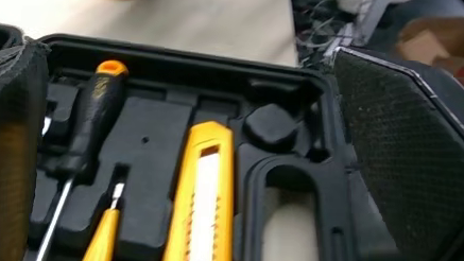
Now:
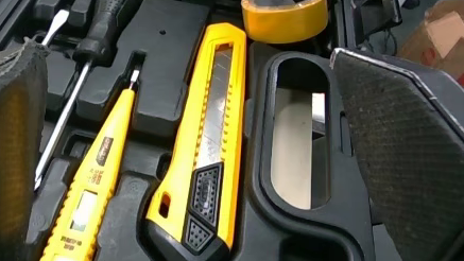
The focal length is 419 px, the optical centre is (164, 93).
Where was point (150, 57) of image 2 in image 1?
[133, 171]
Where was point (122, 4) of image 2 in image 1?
[103, 111]
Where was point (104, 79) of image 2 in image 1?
[86, 200]
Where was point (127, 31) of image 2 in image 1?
[109, 141]
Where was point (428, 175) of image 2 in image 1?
on the gripper
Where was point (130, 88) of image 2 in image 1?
[113, 207]
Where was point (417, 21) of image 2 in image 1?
[393, 42]
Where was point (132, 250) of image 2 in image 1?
out of view
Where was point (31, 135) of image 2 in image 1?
on the gripper
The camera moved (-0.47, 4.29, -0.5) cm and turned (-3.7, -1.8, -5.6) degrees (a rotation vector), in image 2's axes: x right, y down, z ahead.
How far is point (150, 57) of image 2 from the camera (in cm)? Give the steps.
Match in image 1: (133, 171)
Lens distortion: small
Without the rotation = (133, 171) rotated by (3.7, 1.8, 5.6) degrees = (140, 141)
Shift in y = 141 - 57 = 84 px
Pixels from centre = 141 - 93 = 48 px
Depth = (focal length · move down - pixels from centre · move ahead) / shift = (419 · 4.29 - 48 · (-0.5)) / 84 = (1797.51 - (-24)) / 84 = 1821.51 / 84 = 21.7 cm
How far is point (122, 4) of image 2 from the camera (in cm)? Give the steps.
Match in image 1: (103, 111)
Lens distortion: small
Without the rotation = (103, 111) rotated by (3.7, 1.8, 5.6) degrees = (116, 79)
Shift in y = 79 - 4 = 75 px
Pixels from centre = 79 - 93 = -14 px
Depth = (focal length · move down - pixels from centre · move ahead) / shift = (419 · 4.29 - (-14) · (-0.5)) / 75 = (1797.51 - 7) / 75 = 1790.51 / 75 = 23.9 cm
